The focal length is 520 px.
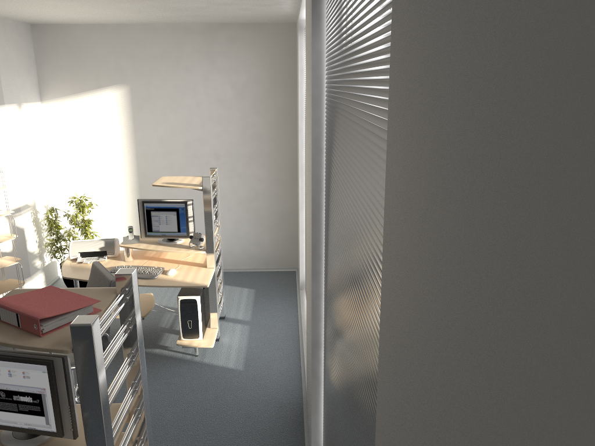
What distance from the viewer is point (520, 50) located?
0.28 meters

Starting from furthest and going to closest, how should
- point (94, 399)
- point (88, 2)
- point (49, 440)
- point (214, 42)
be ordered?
point (214, 42), point (88, 2), point (49, 440), point (94, 399)

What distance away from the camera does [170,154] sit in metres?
6.22

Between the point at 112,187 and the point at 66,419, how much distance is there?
4.60 meters

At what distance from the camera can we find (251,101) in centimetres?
608

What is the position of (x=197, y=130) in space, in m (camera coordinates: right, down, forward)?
(-1.19, -1.10, 6.15)

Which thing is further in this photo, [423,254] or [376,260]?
[376,260]

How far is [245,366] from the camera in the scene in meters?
4.40

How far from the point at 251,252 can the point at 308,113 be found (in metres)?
3.83

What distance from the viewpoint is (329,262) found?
245 centimetres

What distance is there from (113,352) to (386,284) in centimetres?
166

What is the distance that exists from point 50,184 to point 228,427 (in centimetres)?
411

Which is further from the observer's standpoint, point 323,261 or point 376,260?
point 323,261

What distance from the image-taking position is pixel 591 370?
0.70 feet

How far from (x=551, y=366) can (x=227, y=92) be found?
20.0 ft

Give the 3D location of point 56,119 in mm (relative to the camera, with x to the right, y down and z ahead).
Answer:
(-2844, -1225, 6085)

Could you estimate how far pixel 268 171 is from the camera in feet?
20.7

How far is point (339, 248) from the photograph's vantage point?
1.94 metres

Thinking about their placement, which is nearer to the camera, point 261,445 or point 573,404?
point 573,404

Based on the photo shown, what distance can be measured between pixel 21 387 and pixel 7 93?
13.9 feet

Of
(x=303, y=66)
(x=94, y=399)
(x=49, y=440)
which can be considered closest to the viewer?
(x=94, y=399)

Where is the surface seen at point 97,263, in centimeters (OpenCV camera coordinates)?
(-149, 30, 384)

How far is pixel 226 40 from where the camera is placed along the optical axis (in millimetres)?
5893
